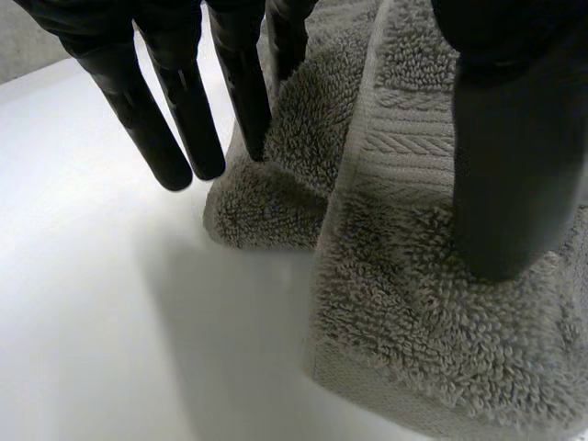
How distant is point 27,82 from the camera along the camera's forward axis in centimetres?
56.5

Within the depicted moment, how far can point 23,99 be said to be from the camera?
1.671ft

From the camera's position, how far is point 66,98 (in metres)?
0.475
